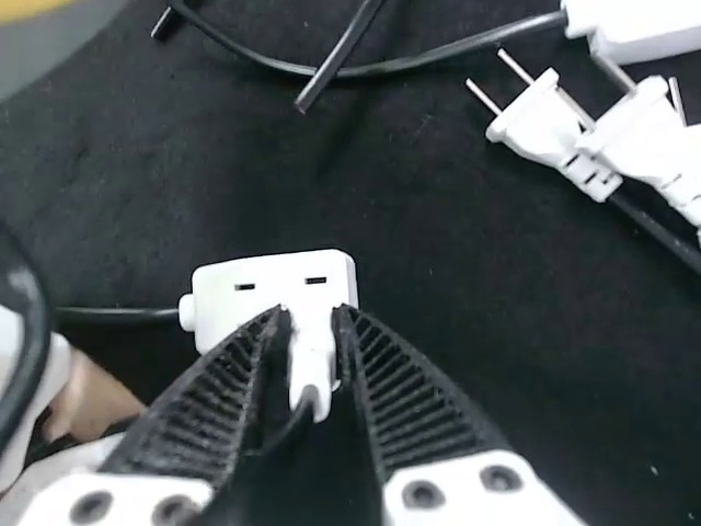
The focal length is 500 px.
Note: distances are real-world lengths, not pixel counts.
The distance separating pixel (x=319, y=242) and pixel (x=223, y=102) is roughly 6 cm.
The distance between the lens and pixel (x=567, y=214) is 15 cm.
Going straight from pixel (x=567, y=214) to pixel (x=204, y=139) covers 12 cm.
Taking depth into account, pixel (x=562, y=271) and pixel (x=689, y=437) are 6 cm apart.
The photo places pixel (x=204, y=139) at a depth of 18 cm.
